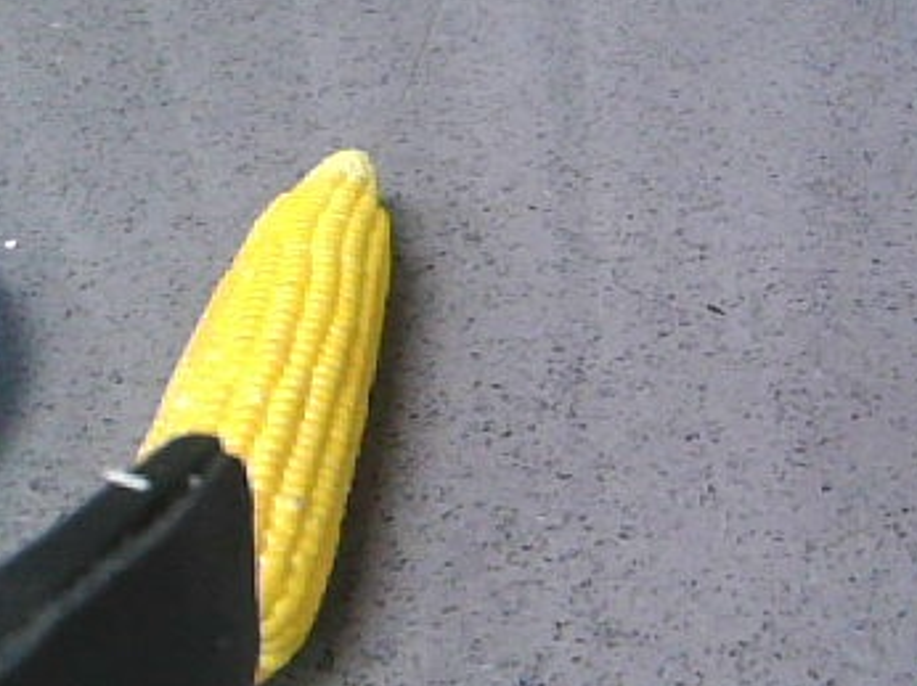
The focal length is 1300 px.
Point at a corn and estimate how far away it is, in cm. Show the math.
Location: (271, 377)
Edges: (170, 383), (361, 428)
Span in pixels = √((361 − 170)² + (428 − 383)²) = 196 px
True span ≈ 4.7 cm
Depth = focal length × true span / span in pixels = 1300 × 4.7 / 196 = 31.2 cm
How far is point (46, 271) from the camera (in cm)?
41.9
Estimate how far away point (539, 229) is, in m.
0.435
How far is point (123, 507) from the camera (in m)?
0.097
